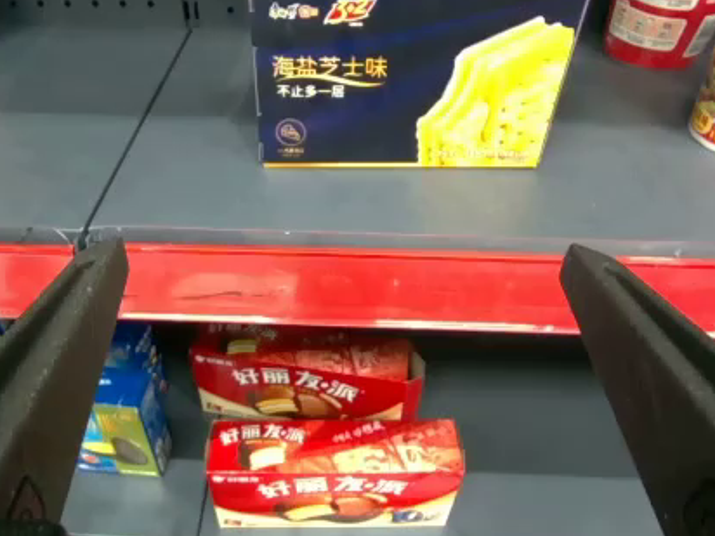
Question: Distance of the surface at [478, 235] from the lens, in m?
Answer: 0.306 m.

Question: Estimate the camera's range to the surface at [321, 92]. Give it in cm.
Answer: 31.4 cm.

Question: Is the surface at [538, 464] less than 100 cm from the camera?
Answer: Yep.

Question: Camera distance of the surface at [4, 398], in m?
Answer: 0.077 m.

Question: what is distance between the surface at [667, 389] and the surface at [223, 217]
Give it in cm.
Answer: 24.7 cm.

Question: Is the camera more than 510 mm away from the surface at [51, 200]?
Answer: Nope.

